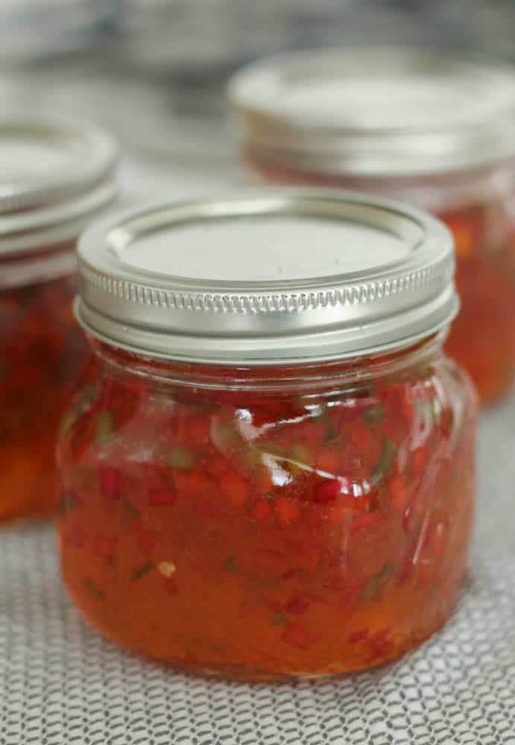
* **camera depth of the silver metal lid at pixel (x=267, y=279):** 30.5 centimetres
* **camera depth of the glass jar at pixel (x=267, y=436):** 29.8 centimetres
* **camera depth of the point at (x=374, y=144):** 39.5 centimetres
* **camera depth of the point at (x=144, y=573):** 30.9 centimetres
